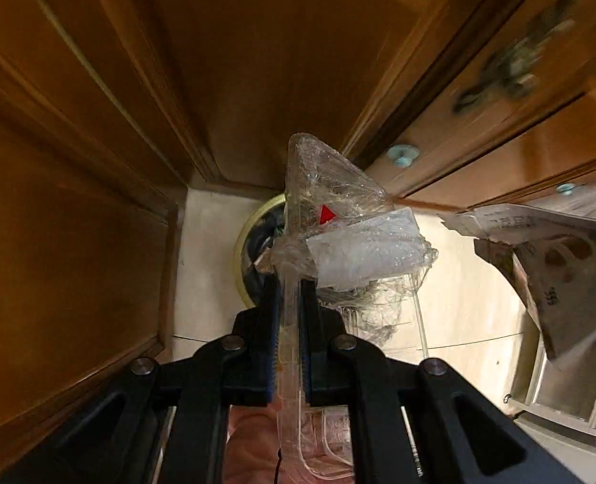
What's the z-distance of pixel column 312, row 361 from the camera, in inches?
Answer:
3.2 inches
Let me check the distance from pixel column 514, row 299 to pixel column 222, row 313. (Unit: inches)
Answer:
39.9 inches
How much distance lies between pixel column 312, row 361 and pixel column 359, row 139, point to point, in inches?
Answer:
13.4 inches
